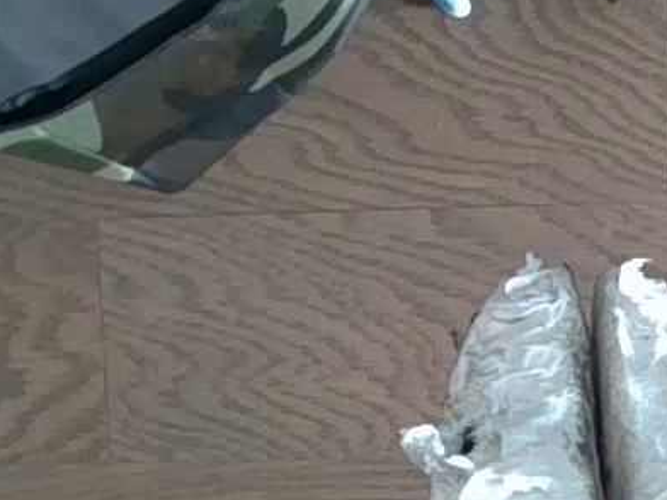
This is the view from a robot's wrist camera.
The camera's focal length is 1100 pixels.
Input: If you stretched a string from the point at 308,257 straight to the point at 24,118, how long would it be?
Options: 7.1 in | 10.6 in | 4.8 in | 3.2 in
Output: 7.1 in
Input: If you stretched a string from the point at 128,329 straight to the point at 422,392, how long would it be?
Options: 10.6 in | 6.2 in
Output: 6.2 in
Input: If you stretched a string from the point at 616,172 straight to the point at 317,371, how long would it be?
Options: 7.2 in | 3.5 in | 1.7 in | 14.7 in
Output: 7.2 in
